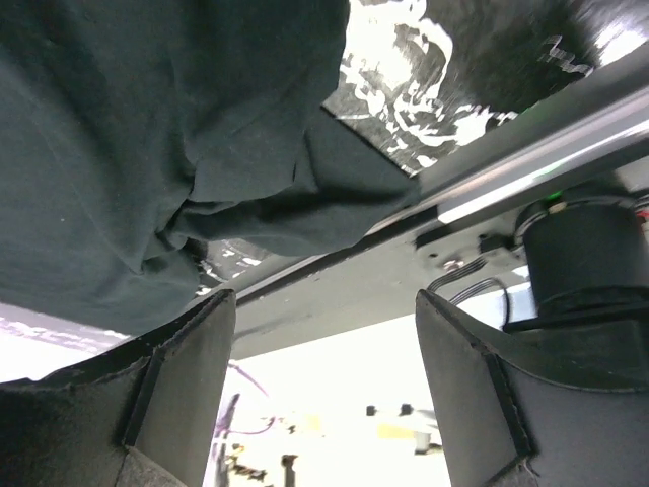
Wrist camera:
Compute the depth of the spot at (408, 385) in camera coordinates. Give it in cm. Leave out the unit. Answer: 68.3
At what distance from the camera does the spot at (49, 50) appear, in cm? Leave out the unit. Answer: 16.6
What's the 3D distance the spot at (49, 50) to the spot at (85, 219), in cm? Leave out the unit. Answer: 17.9
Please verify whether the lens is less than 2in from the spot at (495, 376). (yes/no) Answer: No
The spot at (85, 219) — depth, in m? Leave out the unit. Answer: 0.315
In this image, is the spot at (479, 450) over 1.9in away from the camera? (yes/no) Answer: Yes
